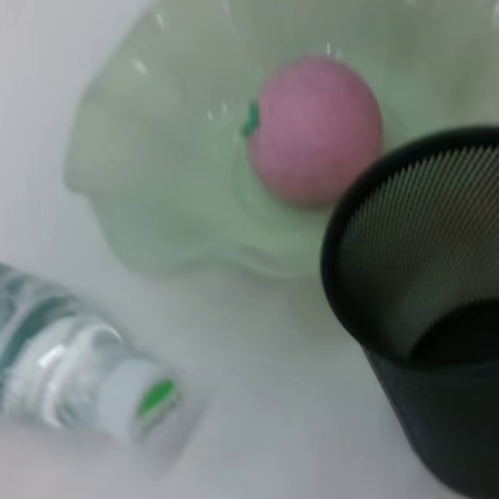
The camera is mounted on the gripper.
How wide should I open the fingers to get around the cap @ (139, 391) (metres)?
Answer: 0.031
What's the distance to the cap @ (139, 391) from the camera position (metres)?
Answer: 0.299
